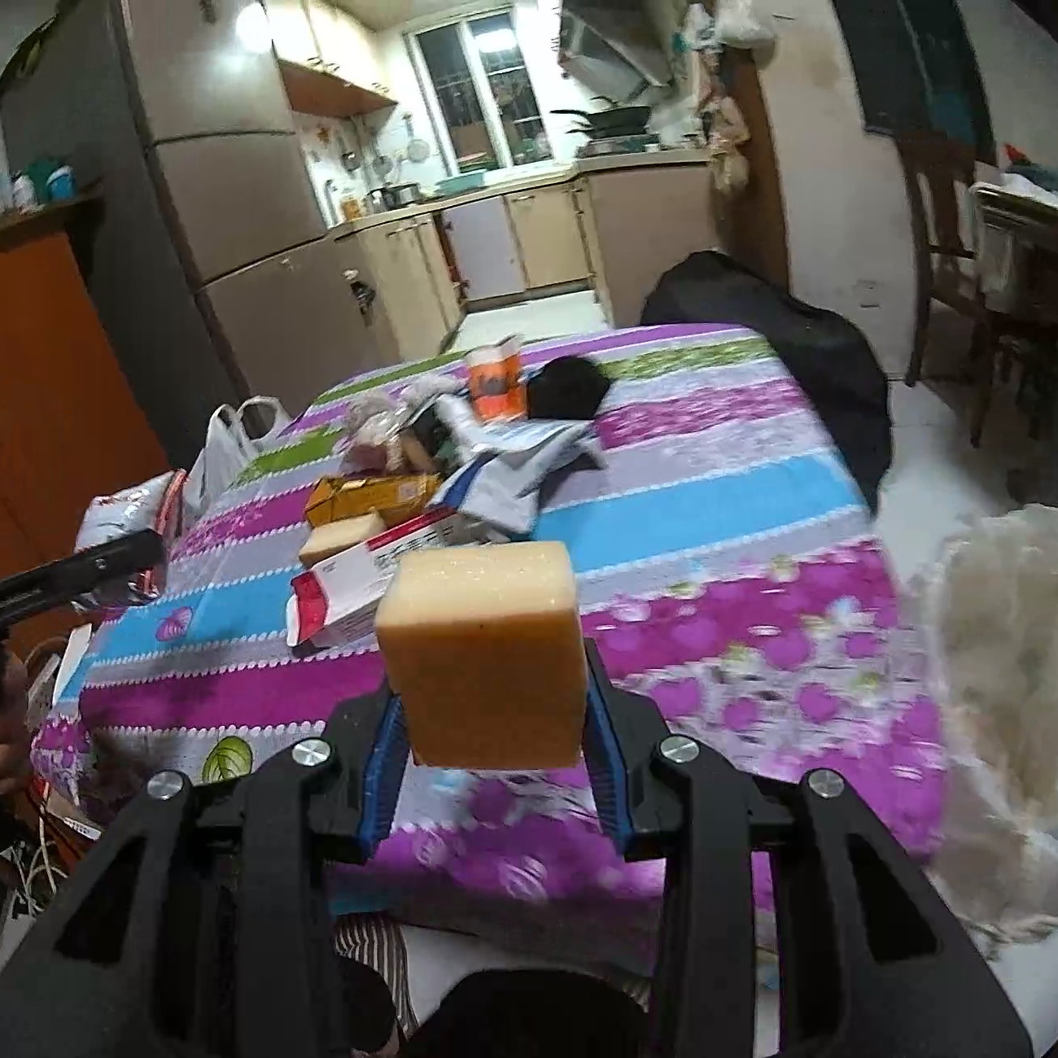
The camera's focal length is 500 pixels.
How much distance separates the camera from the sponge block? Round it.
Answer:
4 in
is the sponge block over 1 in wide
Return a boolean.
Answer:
true
